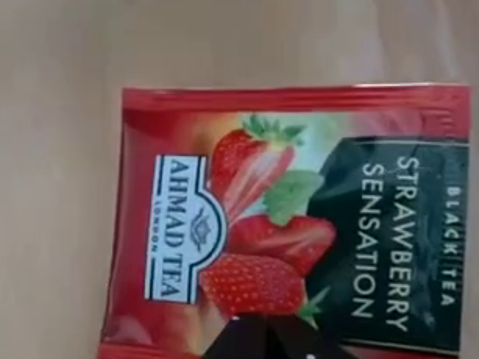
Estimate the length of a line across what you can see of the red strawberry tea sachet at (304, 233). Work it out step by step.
True size ≈ 6.9 cm
Opposite edges: (118, 215), (464, 249)
Size in the image = √((464 - 118)² + (249 - 215)²) = 348 px
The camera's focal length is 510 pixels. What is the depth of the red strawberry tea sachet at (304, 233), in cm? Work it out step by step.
Depth = focal length · true size / size in the image = 510 · 6.9 / 348 = 10.1 cm
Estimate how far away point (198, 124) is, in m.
0.106
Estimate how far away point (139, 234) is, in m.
0.107
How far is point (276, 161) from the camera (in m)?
0.102
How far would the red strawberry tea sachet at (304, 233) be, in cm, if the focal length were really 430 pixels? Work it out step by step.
Depth = focal length · true size / size in the image = 430 · 6.9 / 348 = 8.5 cm
